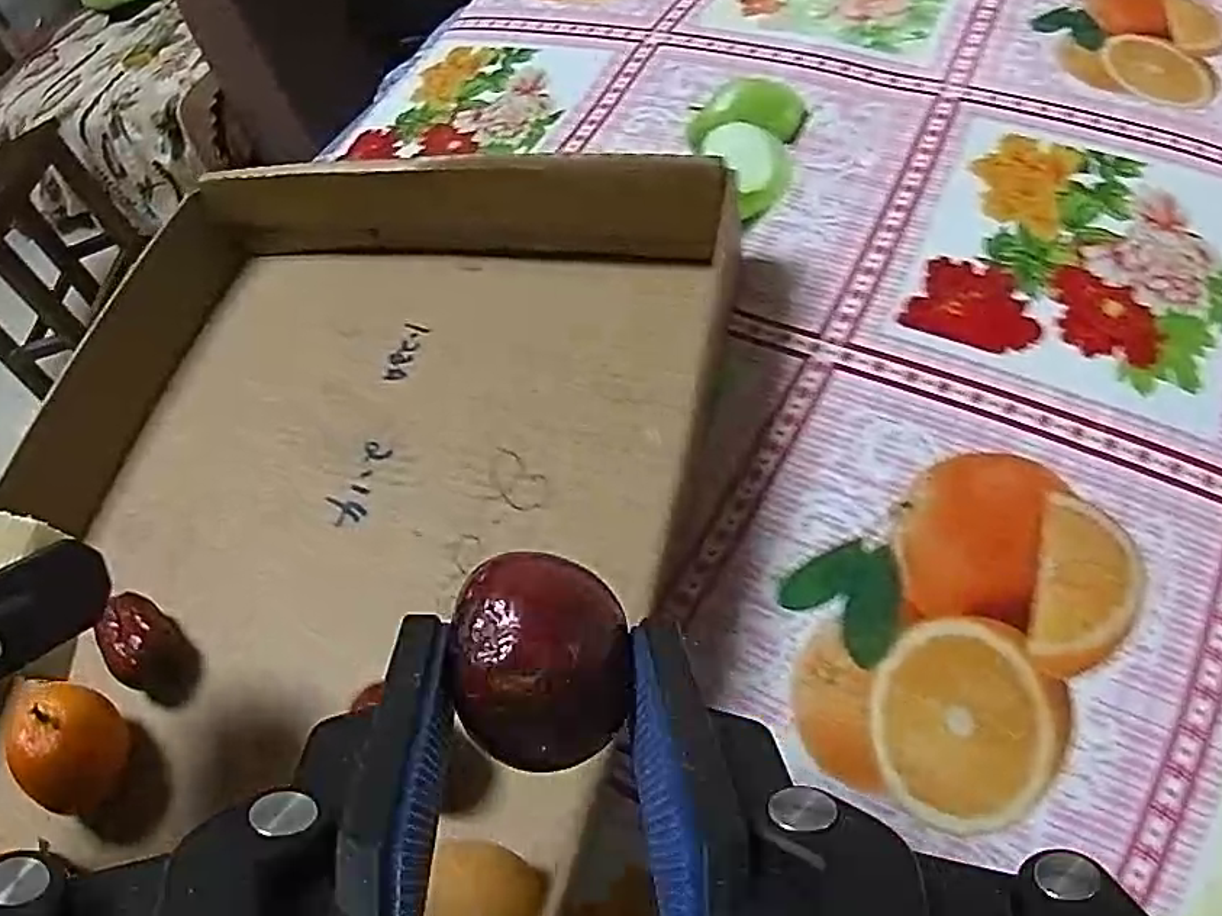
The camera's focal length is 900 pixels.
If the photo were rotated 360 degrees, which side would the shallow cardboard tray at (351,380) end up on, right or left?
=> left
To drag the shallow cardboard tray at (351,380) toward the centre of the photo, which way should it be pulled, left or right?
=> right
